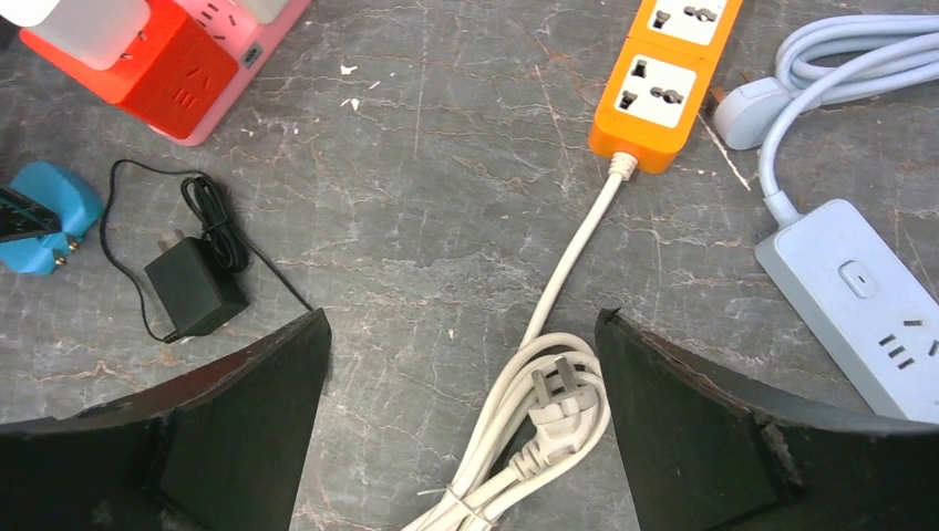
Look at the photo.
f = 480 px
Query: If you cut the photo in half but wanted to keep the white power strip at (855, 293), which half would you throw away, left or right?
A: left B: right
Result: A
Query: Sweeping right in the camera image, does the gripper travel toward or away from the white power strip at (855, 293)?
A: toward B: away from
Result: A
